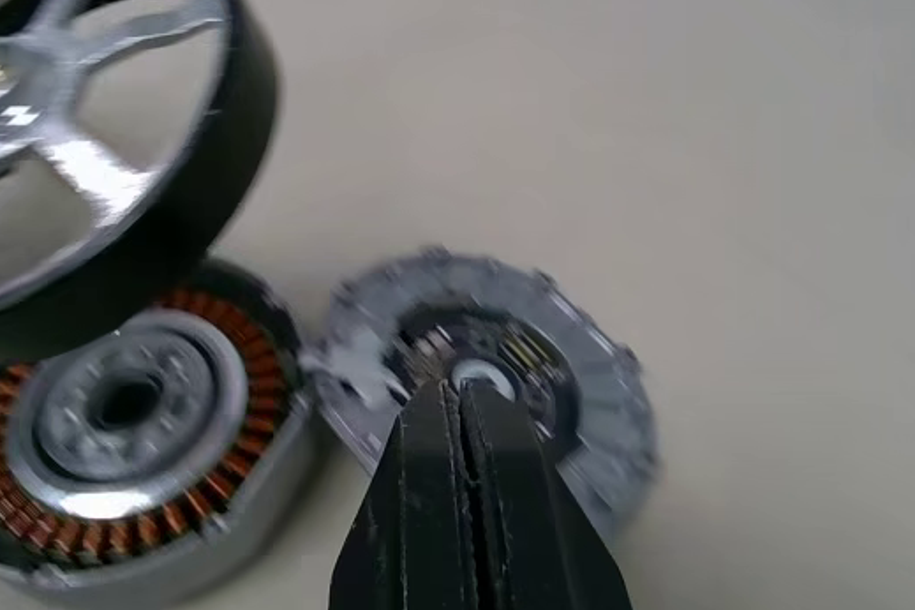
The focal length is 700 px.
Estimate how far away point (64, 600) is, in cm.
14.1
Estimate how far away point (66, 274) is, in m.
0.089
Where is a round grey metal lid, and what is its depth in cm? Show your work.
Location: (431, 314)
Edge pixels: (325, 334), (652, 426)
Apparent size = √((652 - 325)² + (426 - 334)²) = 340 px
Physical size ≈ 7.7 cm
Depth = focal length · physical size / apparent size = 700 · 7.7 / 340 = 15.9 cm
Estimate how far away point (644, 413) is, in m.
0.159
